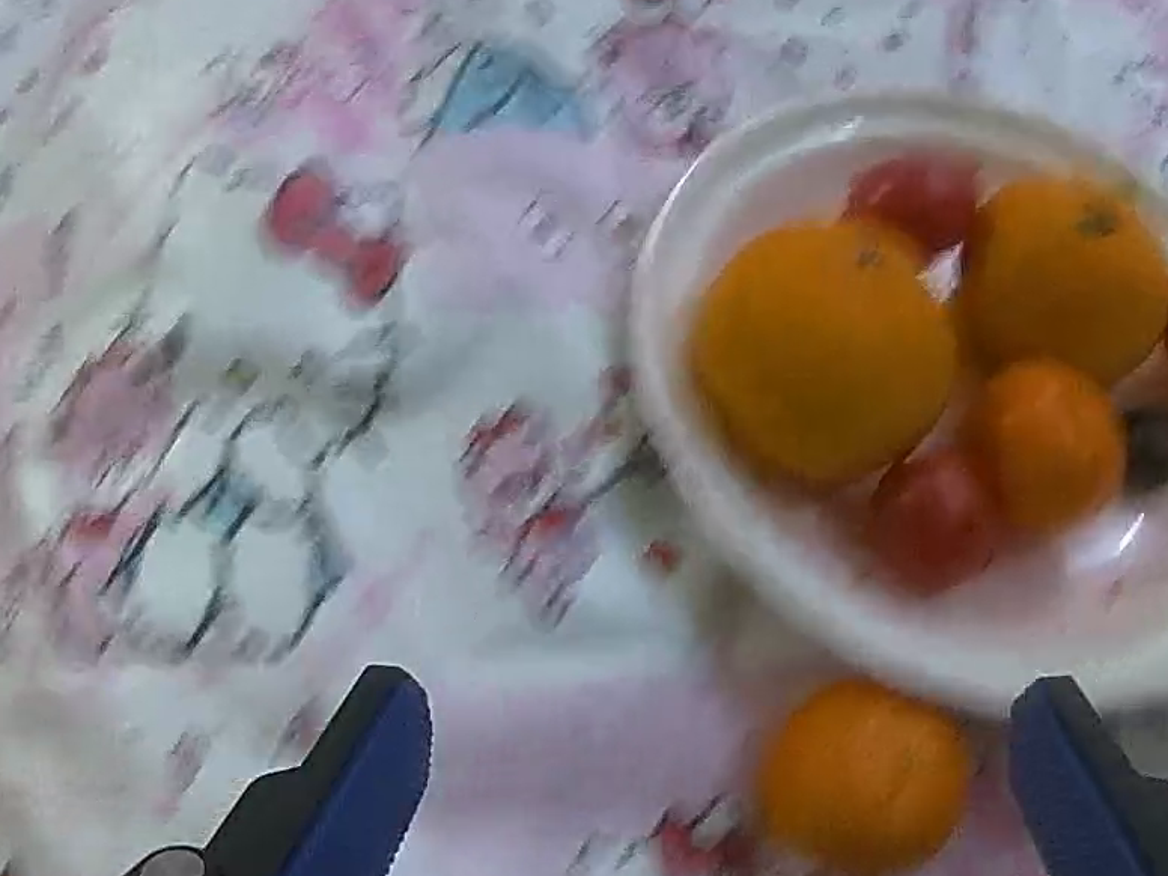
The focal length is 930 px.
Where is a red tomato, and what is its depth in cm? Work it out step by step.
Position in the image: (915, 194)
Edge pixels: (861, 171), (973, 216)
Apparent size = √((973 − 861)² + (216 − 171)²) = 121 px
Physical size ≈ 3.3 cm
Distance from the camera = focal length × physical size / apparent size = 930 × 3.3 / 121 = 25.4 cm
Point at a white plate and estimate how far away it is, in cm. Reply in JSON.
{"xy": [1132, 602], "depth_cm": 22.4}
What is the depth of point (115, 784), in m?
0.163
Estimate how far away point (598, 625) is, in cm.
20.3
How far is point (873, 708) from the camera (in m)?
0.186
